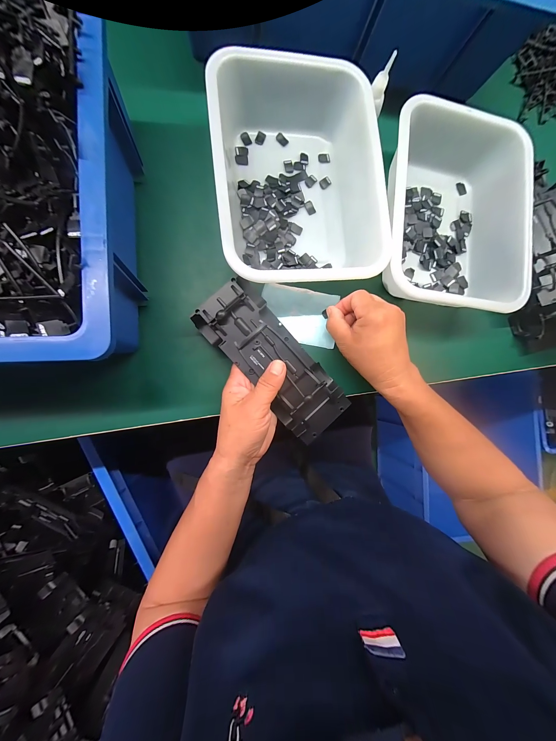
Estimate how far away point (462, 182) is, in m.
0.28
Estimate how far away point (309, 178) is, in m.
0.26
